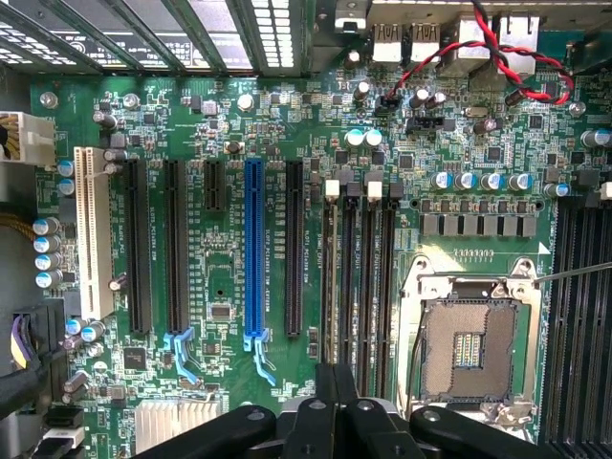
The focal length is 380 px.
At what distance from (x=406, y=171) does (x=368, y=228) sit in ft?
0.117

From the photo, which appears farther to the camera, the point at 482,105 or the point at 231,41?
the point at 482,105

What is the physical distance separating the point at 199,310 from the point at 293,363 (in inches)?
2.33

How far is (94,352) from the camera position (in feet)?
0.668

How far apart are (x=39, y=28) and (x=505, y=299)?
247 millimetres

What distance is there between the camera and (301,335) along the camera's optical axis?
8.11 inches

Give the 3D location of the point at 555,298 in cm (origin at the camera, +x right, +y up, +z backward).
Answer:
(13.6, -3.5, -20.3)

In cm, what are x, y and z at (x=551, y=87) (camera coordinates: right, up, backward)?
(12.8, 7.6, -19.3)

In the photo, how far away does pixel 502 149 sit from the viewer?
0.196 metres

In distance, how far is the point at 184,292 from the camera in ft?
0.658

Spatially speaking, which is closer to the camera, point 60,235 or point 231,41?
point 231,41

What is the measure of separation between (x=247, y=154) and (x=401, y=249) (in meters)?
0.095

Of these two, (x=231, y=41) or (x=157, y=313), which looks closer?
(x=231, y=41)

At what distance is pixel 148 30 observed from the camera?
0.143m

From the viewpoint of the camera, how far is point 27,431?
20.3 cm

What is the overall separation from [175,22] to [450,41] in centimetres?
12.3

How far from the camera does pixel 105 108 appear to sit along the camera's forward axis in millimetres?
192

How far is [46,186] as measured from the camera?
0.643ft

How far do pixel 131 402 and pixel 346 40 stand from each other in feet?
0.738

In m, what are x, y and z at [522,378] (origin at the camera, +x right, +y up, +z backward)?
(0.122, -0.081, -0.208)

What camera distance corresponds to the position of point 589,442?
208 mm
